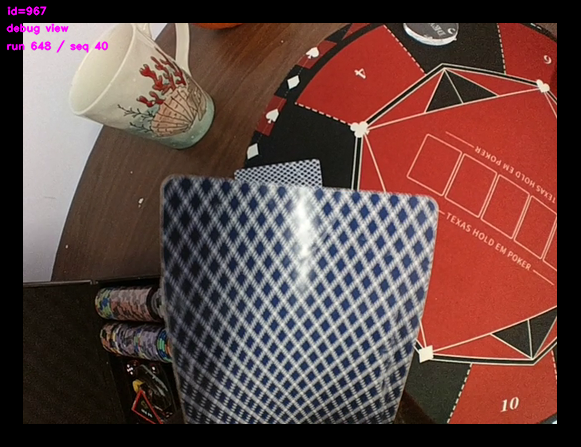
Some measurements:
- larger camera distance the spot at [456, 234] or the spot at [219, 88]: the spot at [219, 88]
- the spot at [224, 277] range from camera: 5.3 cm
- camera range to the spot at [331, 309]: 5.5 cm
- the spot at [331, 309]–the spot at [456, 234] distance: 19.8 cm
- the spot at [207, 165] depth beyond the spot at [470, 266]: 8.0 cm
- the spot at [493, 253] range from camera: 19.8 cm
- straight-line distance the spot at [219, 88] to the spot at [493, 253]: 32.9 cm
